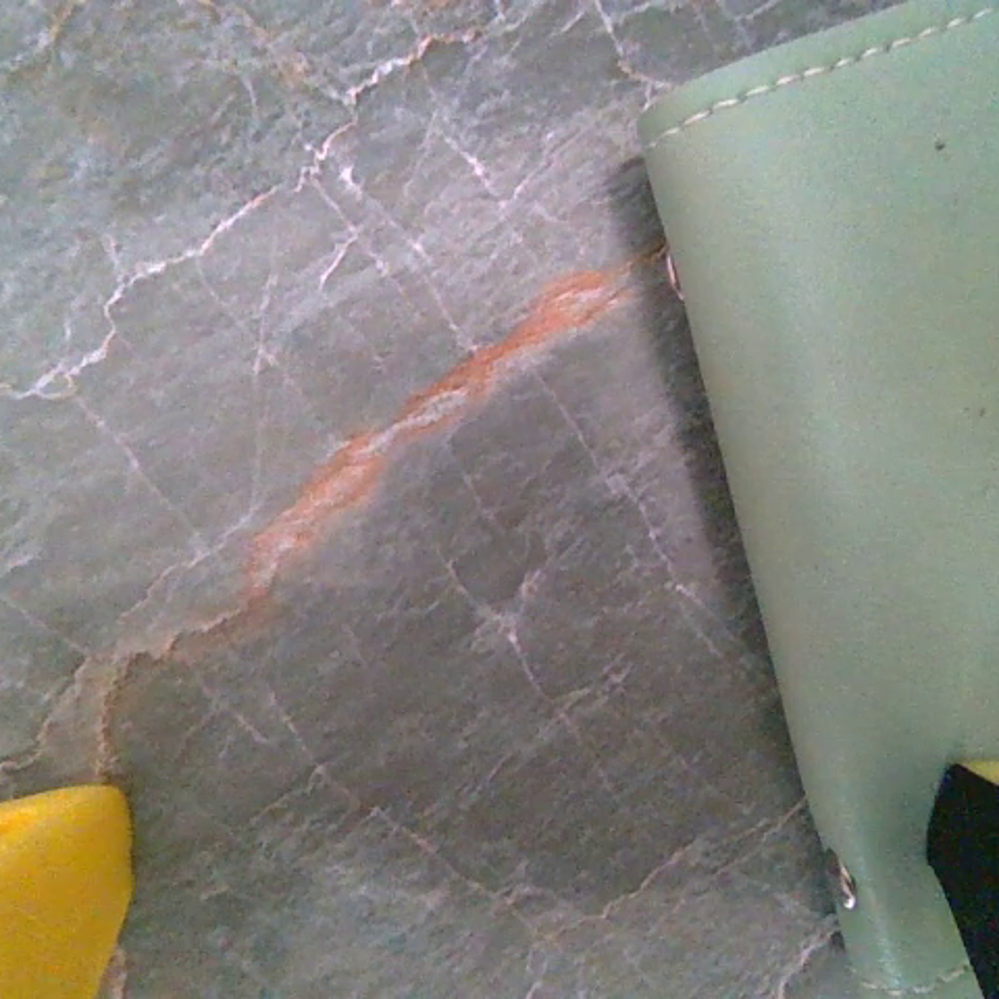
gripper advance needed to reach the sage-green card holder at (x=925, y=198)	14 mm
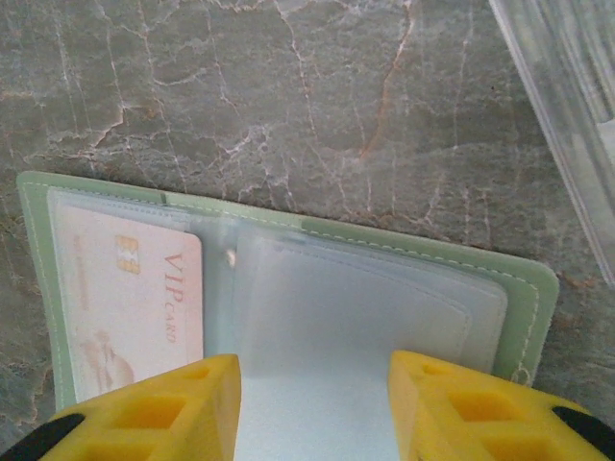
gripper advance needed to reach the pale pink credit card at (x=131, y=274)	30 mm
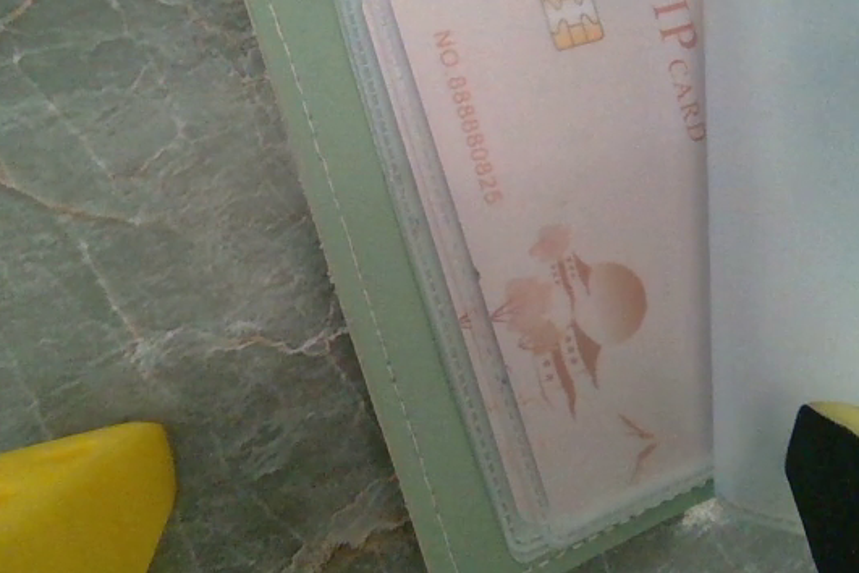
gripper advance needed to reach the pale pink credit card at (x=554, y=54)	31 mm
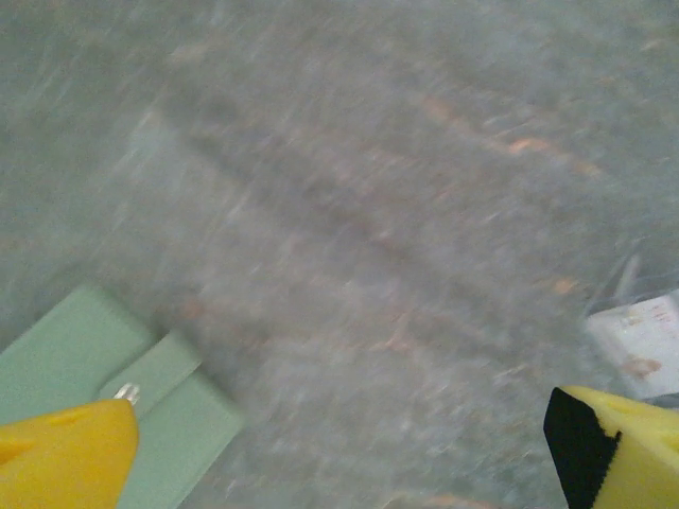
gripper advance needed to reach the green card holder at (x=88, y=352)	80 mm
